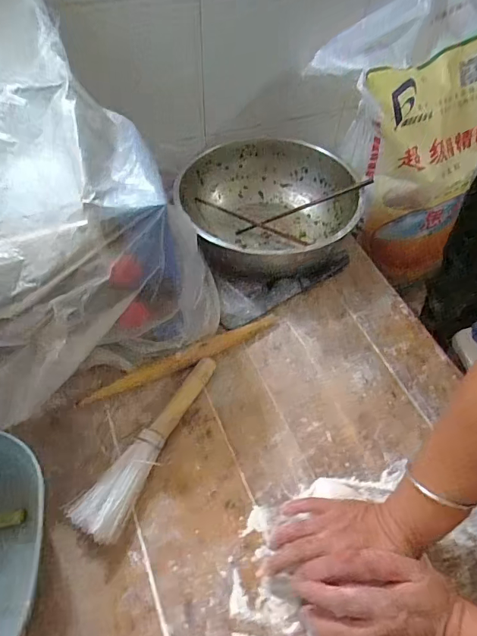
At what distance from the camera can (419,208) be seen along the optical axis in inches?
35.10

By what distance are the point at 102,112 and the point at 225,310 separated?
30.9 cm

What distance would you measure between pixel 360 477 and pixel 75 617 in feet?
1.139

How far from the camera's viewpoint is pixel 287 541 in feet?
1.457

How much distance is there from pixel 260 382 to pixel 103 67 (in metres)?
0.684

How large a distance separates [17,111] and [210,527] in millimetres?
508

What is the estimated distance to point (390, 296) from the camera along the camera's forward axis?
69.3cm

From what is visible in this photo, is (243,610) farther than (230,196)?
No

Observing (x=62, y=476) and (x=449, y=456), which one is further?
(x=62, y=476)

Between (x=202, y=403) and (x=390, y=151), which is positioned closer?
(x=202, y=403)

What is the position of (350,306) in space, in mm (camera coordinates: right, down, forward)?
(180, -18, 684)

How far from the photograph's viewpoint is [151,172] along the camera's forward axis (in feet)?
1.535

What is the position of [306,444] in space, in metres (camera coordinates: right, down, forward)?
(0.088, 0.163, 0.548)

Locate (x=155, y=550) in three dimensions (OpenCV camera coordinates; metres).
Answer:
(-0.092, 0.257, 0.471)

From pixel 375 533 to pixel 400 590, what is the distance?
0.051 metres

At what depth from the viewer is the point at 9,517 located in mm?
485

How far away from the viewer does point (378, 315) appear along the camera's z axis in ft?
2.209

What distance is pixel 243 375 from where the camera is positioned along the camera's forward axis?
0.600 meters

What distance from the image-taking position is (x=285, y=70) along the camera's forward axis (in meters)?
0.900

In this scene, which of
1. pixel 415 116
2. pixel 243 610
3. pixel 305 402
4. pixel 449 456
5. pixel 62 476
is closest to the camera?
pixel 449 456

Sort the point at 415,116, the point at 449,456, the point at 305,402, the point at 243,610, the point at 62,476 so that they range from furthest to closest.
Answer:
the point at 415,116 > the point at 305,402 > the point at 62,476 > the point at 243,610 > the point at 449,456

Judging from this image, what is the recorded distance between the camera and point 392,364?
0.617 meters

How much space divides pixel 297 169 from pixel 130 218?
18.30 inches
